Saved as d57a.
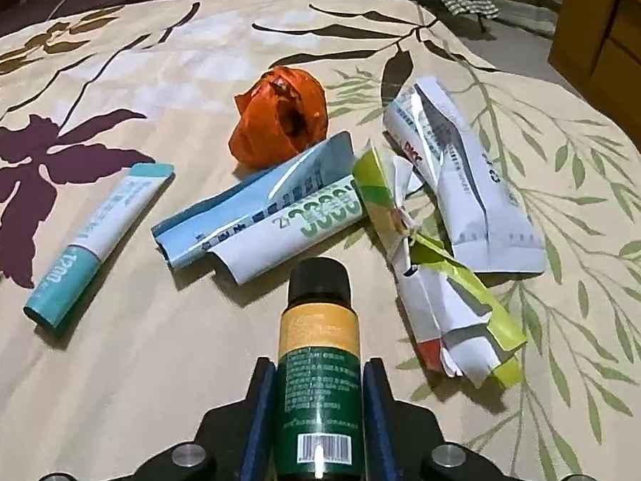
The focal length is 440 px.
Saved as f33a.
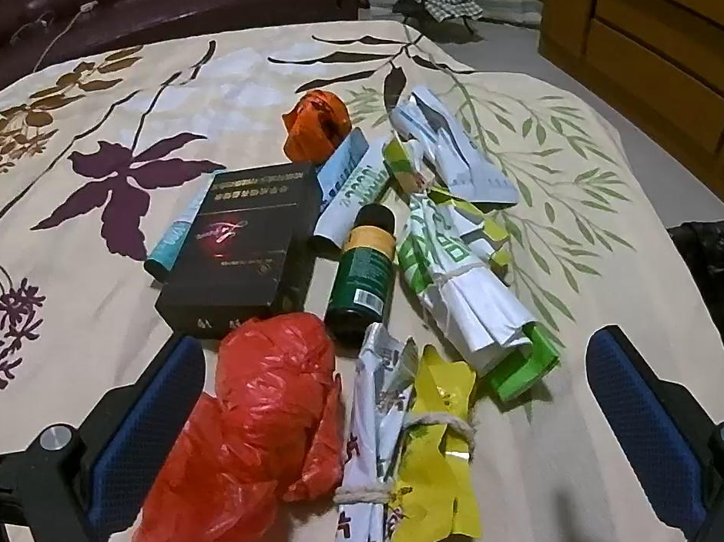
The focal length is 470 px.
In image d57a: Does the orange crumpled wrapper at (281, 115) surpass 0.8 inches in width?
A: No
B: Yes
B: Yes
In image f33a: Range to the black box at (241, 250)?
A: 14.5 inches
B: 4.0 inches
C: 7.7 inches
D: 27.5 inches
C: 7.7 inches
